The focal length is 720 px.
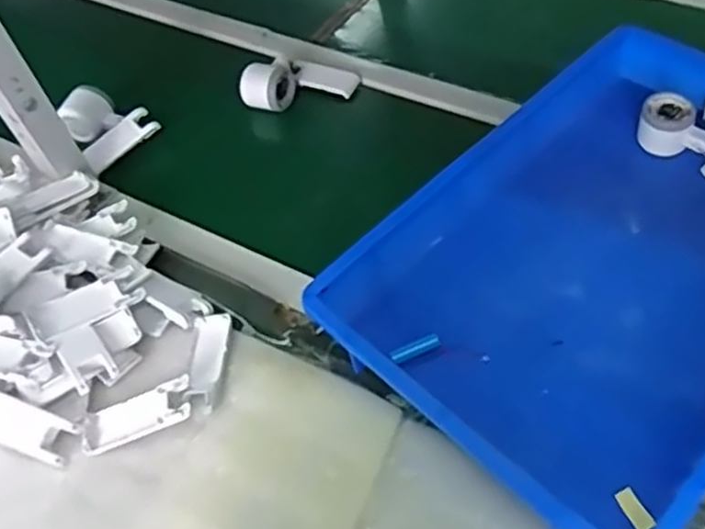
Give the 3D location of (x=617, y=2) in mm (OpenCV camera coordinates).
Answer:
(394, -390, 1009)

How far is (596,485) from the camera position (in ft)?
1.940

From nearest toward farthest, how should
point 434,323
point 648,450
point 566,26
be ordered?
1. point 648,450
2. point 434,323
3. point 566,26

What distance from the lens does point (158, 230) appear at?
0.866m

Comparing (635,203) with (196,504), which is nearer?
(196,504)

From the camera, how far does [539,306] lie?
0.699 meters

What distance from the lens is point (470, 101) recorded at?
0.930m

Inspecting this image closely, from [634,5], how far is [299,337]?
0.702m

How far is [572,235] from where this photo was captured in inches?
29.10

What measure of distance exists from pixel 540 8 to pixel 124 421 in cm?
82.5

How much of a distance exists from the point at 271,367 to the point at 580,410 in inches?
11.37

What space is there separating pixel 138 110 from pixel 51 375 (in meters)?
0.369

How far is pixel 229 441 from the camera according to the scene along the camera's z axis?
66.4 centimetres

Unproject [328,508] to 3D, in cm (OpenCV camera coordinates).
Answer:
(-1.8, 20.1, 62.0)

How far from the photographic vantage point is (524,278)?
0.714m

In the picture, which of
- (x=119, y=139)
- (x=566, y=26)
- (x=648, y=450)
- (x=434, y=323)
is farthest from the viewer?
(x=566, y=26)

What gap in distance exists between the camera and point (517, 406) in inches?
25.46

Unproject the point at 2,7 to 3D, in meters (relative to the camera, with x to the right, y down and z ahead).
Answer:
(-0.611, -0.453, 1.289)

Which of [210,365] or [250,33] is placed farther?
[250,33]

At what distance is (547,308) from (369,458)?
0.730ft

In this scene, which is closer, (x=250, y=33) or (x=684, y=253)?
(x=684, y=253)

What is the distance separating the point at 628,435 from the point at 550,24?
2.260ft

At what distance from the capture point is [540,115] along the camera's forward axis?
0.779m
